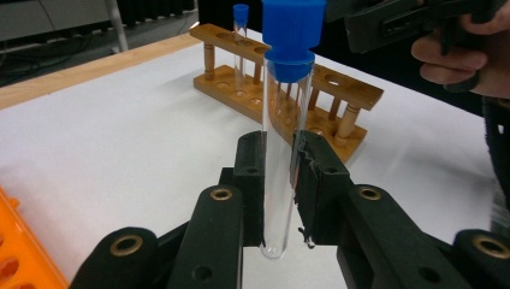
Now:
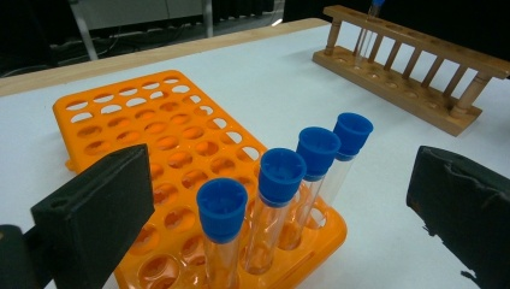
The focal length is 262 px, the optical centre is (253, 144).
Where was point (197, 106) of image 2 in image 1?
out of view
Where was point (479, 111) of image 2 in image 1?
[364, 132]
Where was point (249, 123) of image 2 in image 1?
[92, 197]
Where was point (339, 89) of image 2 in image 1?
[220, 123]
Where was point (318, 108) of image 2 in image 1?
[188, 157]
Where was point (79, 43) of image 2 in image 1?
out of view
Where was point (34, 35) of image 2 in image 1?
out of view
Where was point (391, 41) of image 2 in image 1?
hidden
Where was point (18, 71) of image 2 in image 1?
out of view
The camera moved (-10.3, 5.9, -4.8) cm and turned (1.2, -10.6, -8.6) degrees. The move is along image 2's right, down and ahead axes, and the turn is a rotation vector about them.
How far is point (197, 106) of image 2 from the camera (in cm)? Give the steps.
Match in image 1: out of view, so can't triangulate
Depth by eye: about 24.4 cm
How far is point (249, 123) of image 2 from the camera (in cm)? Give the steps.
Match in image 1: (92, 197)
Lens distortion: small
Without the rotation = (92, 197) rotated by (-1.2, 10.6, 8.6) degrees = (146, 179)
Disparity in x = 146 - 249 = -103 px
Pixels from centre = 146 - 253 = -107 px
Depth = (focal length * move right - pixels from centre * move ahead) / disparity = (262 * (-10.3) - (-107) * (-4.8)) / (-103) = (-2698.6 - 513.6) / (-103) = -3212.2 / (-103) = 31.2 cm
